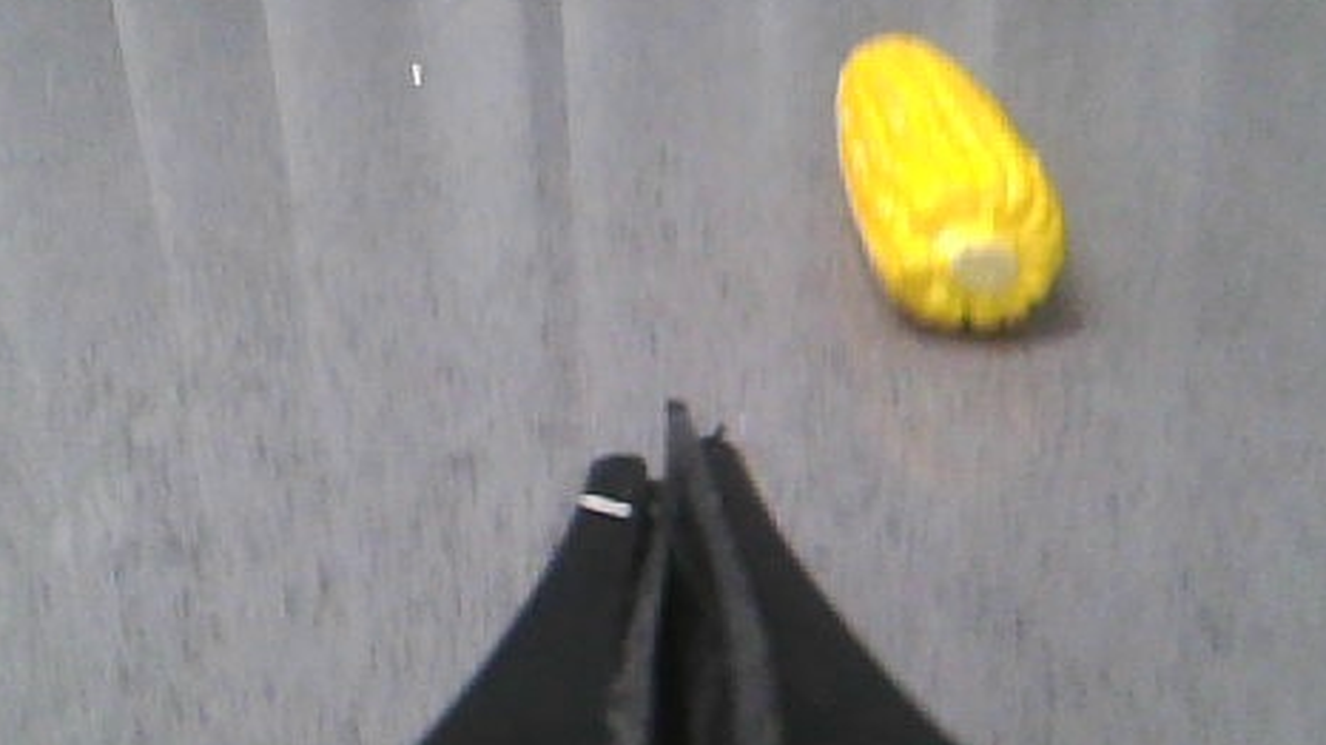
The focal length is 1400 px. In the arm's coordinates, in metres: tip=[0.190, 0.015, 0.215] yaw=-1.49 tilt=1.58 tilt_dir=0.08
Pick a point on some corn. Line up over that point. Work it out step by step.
Corn: at (954, 206)
Going straight down, the gripper lands: below the image
Offset right in the image ~ 0.069 m
Offset up in the image ~ 0.236 m
Image right, in the arm's axes = (cos(yaw), sin(yaw)) = (cos(-1.49), sin(-1.49)) = (0.081, -0.997)
Image up, in the arm's axes = (-sin(yaw), cos(yaw)) = (0.997, 0.081)
Move = offset right * image right + offset up * image up = 0.069 * (0.081, -0.997) + 0.236 * (0.997, 0.081) = (0.241, -0.050) m
New position = tip + move = (0.190, 0.015) + (0.241, -0.050) = (0.431, -0.035) m
Distance to move = sqrt(0.241**2 + (-0.050)**2) = 0.246 m
Already lined up (within 0.02 m)? 0.246 >= 0.02, so no
